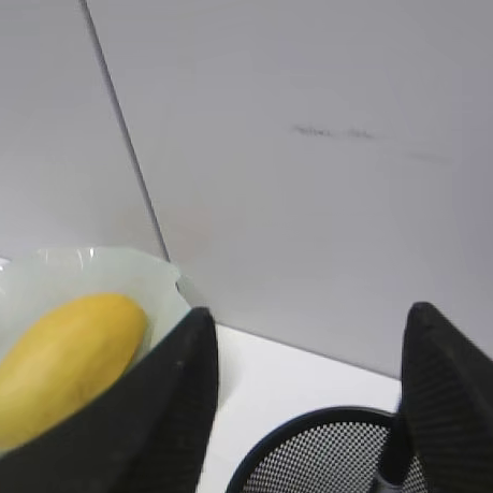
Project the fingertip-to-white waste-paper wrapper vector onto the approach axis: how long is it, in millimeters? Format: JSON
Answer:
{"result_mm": 258}
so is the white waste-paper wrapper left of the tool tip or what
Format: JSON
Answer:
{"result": true}
